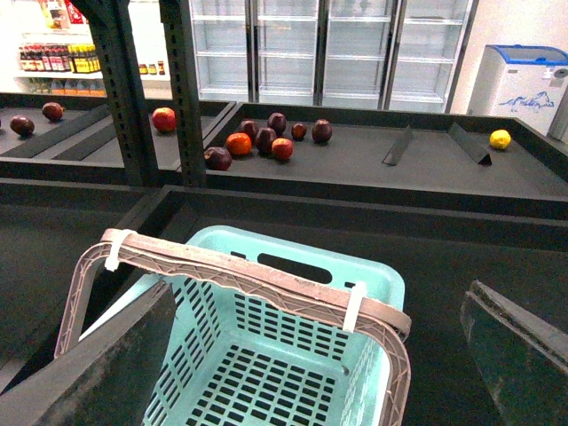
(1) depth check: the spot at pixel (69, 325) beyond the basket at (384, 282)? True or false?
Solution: false
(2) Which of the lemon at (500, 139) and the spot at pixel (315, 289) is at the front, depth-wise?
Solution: spot at pixel (315, 289)
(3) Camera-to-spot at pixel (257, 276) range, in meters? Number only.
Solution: 0.254
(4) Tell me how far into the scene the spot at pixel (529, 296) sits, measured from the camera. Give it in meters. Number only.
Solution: 0.664
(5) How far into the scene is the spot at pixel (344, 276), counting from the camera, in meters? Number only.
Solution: 0.459
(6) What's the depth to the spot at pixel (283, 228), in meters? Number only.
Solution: 0.851
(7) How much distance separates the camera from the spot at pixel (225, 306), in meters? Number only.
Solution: 0.556
